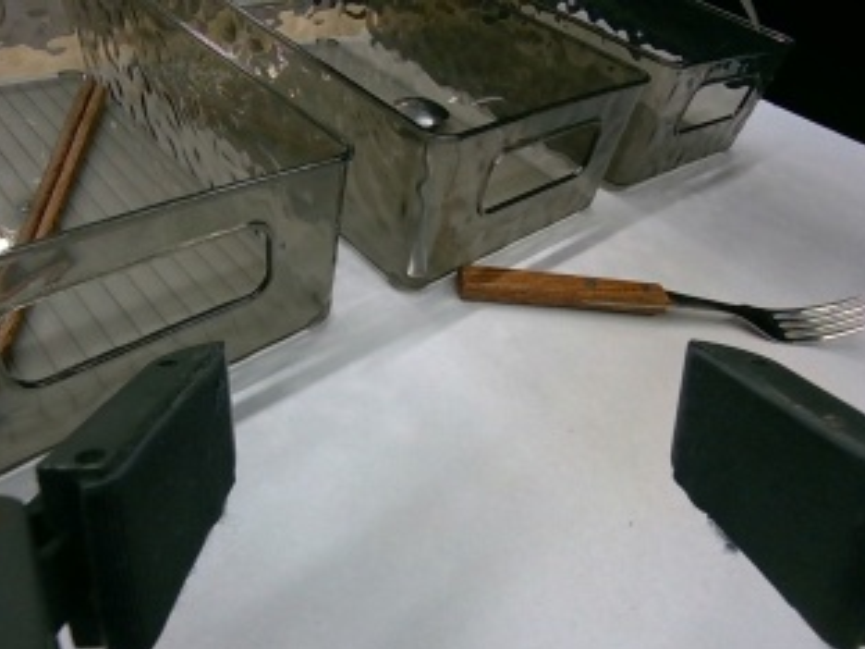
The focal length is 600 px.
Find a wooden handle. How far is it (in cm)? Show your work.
Pixel: (500, 284)
Edge pixels: (457, 282), (670, 299)
Size in the image = √((670 − 457)² + (299 − 282)²) = 214 px
True size ≈ 10.1 cm
Distance from the camera = focal length × true size / size in the image = 600 × 10.1 / 214 = 28.3 cm
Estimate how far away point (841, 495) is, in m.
0.069
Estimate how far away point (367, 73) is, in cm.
43.3
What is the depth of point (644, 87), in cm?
29.4
